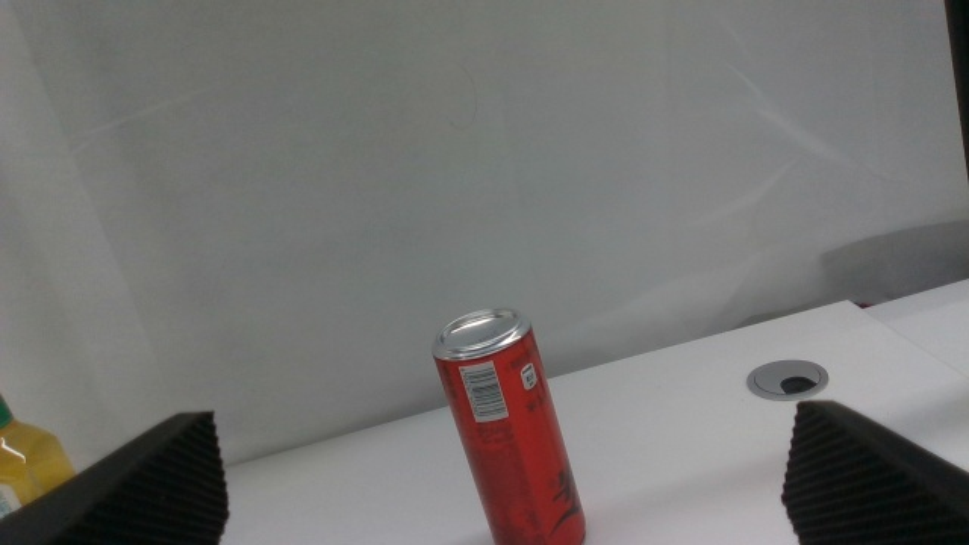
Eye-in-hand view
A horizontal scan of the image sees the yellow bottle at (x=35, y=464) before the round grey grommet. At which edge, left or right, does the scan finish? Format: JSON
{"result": "right"}
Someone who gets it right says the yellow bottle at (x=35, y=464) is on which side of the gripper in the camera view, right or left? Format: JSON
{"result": "left"}
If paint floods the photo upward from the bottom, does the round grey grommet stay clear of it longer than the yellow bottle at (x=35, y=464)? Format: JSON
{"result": "yes"}
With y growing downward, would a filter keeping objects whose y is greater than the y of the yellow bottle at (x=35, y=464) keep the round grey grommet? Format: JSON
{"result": "no"}
